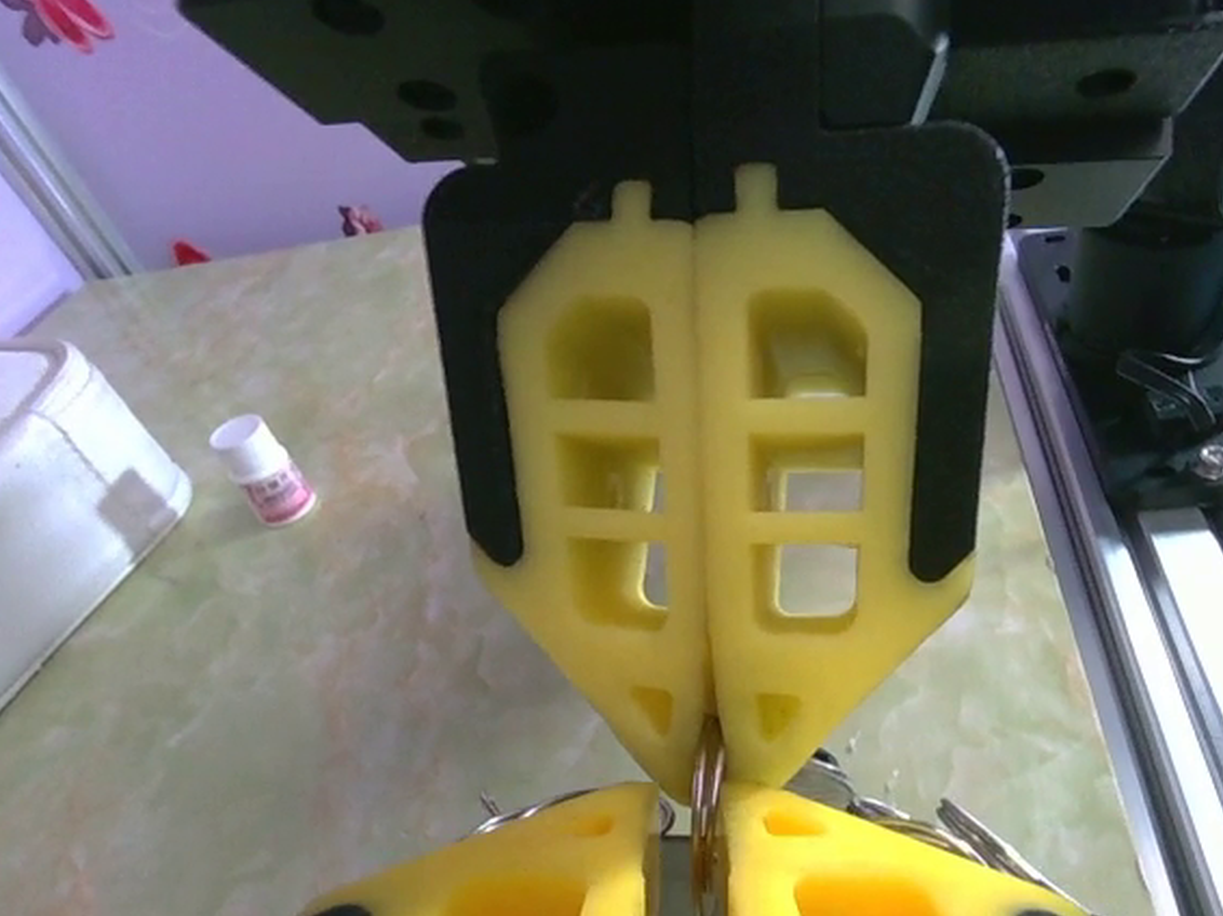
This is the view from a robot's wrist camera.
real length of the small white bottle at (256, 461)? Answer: approx. 56 millimeters
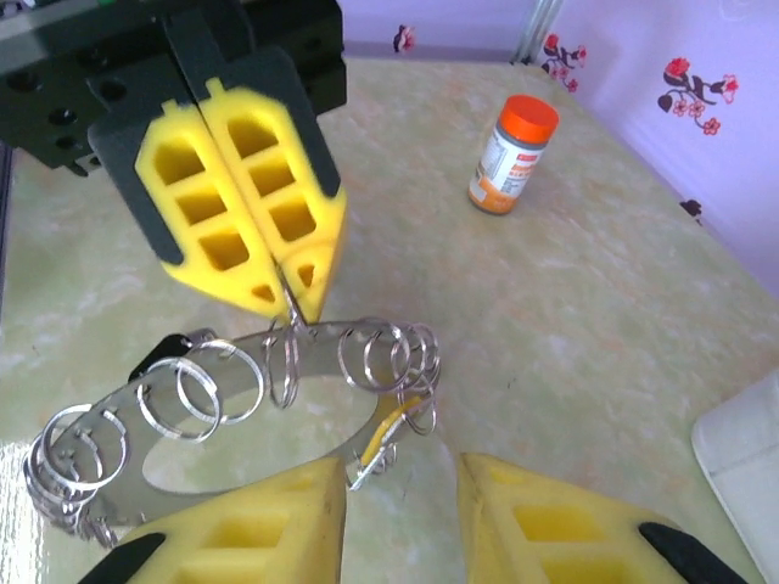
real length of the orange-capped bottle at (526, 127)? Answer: approx. 115 millimeters
